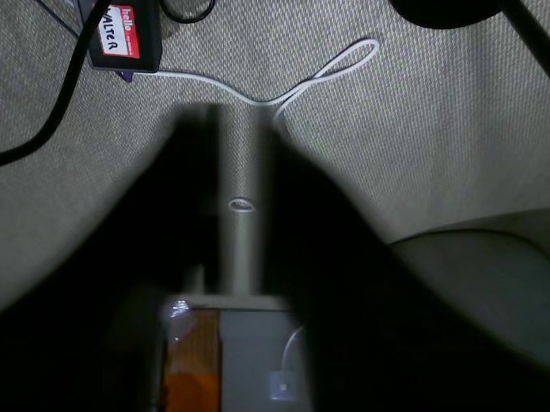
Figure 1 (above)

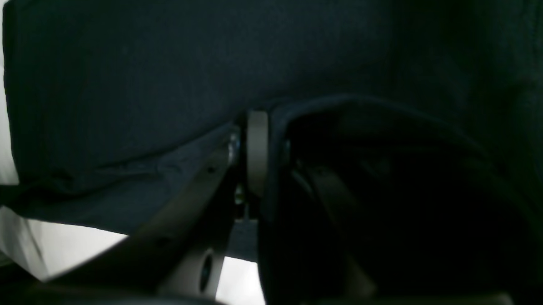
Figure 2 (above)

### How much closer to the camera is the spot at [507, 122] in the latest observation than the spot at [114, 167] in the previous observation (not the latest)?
73.6 centimetres.

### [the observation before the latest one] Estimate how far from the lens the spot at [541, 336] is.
Approximately 101.3 centimetres.

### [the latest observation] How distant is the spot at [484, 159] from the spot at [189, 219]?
Approximately 13.7 centimetres.

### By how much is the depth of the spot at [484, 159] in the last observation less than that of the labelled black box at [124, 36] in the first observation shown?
40.2 centimetres.

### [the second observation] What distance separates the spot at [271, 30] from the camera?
Approximately 16.4 centimetres.

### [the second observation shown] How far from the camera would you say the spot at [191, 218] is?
Approximately 6.4 centimetres.

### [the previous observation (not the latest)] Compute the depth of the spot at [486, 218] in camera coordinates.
Approximately 108.2 centimetres.

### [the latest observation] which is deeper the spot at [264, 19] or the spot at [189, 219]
The spot at [264, 19].

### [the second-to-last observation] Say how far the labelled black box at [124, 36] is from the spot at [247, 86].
Approximately 23.9 centimetres.

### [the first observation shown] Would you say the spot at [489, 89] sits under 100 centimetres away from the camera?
Yes.

